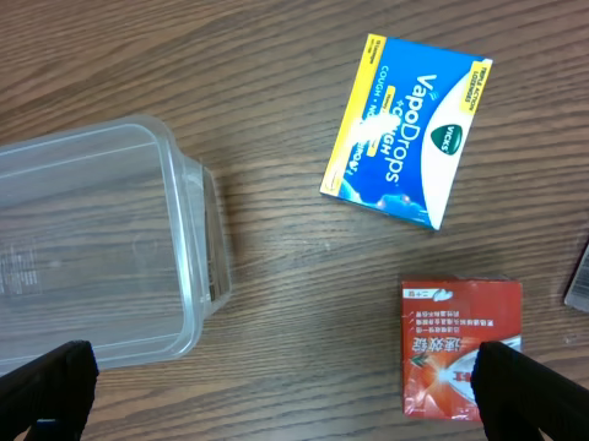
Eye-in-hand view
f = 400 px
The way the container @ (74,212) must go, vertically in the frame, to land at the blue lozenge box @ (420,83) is up.
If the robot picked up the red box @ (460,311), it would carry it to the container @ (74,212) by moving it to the left in the frame.
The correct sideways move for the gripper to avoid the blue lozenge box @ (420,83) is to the left.
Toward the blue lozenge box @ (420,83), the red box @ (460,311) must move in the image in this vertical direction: up.
